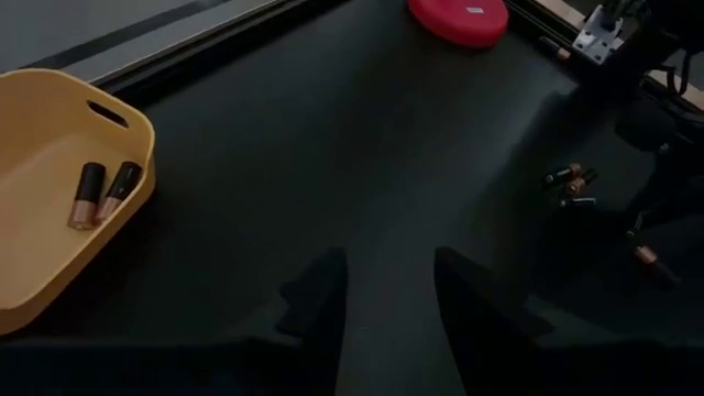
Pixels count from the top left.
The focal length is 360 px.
[INFO] nearest pick (the surface at (494,229), the surface at (64,98)): the surface at (64,98)
[INFO] the surface at (430,32) distance to camera: 0.47 metres
[INFO] measured distance the surface at (362,73) to the surface at (494,229): 0.22 metres
[INFO] viewer distance to the surface at (465,189): 0.36 metres
[INFO] depth to the surface at (362,73): 0.40 metres
[INFO] range to the surface at (440,267): 0.10 metres
[INFO] the surface at (465,189) distance from the surface at (430,32): 0.25 metres
[INFO] sensor-to-surface at (52,139) distance: 0.26 metres
